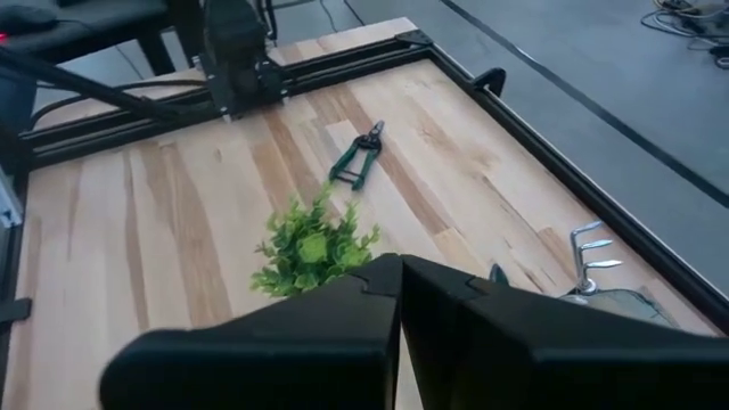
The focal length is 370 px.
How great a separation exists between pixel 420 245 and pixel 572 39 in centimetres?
270.7

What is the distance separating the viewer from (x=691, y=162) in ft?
5.841

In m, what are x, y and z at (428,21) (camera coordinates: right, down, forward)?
(0.460, -1.351, 2.681)

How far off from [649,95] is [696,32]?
932 mm

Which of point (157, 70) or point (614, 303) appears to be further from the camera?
point (157, 70)

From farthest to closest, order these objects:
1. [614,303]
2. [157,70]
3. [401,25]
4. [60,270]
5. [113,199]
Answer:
1. [157,70]
2. [401,25]
3. [113,199]
4. [60,270]
5. [614,303]

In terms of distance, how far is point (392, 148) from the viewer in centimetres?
59.8

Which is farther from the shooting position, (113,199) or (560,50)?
(560,50)

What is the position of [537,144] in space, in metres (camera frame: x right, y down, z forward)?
(0.269, -0.099, 0.580)

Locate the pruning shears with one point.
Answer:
(358,154)

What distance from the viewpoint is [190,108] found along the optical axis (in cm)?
63.0

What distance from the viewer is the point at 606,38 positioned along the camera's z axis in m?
2.516

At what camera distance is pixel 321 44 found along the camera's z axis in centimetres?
79.0

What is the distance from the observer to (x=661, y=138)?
74.30 inches

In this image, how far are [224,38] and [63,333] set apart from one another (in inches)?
17.35

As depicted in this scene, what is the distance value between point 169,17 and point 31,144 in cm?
39.9

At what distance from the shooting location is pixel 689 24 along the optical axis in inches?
102.35

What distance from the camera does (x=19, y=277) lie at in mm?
461
